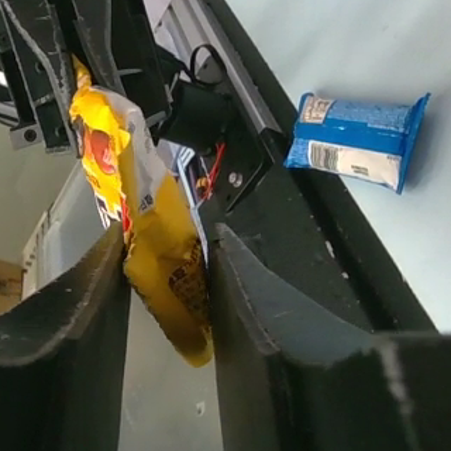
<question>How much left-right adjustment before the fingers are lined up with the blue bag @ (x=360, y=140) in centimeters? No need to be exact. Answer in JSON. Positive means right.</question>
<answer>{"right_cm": 13}</answer>
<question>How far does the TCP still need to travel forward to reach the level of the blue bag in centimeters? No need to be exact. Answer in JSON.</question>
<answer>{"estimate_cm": 17}</answer>
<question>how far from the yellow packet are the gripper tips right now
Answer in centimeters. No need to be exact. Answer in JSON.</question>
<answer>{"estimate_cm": 2}</answer>
